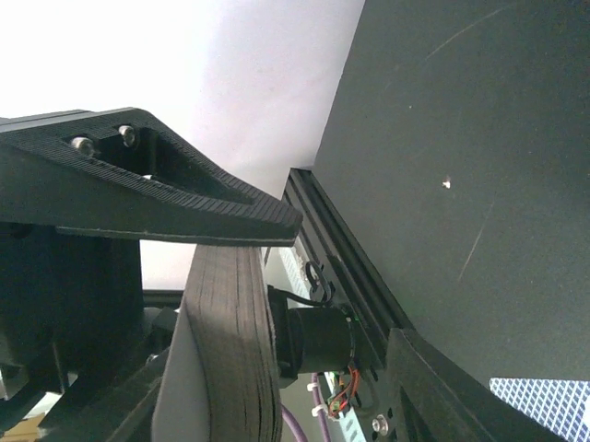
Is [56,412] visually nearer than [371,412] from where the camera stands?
Yes

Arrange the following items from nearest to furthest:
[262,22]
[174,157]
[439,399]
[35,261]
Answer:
[439,399], [35,261], [174,157], [262,22]

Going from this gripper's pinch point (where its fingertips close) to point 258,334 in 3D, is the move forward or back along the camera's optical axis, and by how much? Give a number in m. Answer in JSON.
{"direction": "back", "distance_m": 0.022}

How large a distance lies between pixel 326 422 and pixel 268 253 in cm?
31.4

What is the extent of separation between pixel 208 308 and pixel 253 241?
0.03 m

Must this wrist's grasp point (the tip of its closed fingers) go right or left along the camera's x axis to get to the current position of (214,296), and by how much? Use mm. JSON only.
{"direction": "left", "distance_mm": 19}

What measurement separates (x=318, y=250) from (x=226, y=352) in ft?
1.25

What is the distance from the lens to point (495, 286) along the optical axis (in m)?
0.23

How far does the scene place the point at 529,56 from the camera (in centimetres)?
21.7

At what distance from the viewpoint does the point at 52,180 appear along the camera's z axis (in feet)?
0.28

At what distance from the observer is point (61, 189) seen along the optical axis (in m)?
0.09

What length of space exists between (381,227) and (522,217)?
0.480 ft

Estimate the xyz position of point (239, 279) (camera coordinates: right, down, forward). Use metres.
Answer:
(-0.012, 0.014, 0.085)

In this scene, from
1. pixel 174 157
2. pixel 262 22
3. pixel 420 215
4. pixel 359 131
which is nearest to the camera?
pixel 174 157

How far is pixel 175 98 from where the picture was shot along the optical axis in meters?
0.49

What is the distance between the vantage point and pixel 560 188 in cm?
19.3

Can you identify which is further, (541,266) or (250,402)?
(541,266)

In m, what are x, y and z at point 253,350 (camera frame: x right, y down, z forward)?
(-0.008, 0.026, 0.074)

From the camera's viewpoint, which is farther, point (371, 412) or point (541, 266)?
point (371, 412)

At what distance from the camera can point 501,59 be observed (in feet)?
0.77

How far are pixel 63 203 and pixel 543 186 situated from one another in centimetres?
23.0

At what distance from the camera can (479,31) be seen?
0.836 ft

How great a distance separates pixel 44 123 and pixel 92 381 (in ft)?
0.30

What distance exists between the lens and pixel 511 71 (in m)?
0.23

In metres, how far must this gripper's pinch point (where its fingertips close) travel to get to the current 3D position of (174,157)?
0.08

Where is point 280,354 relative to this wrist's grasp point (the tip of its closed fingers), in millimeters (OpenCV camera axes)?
(-12, 84, 225)

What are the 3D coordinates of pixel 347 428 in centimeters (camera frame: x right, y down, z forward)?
(5.7, 21.3, 36.9)
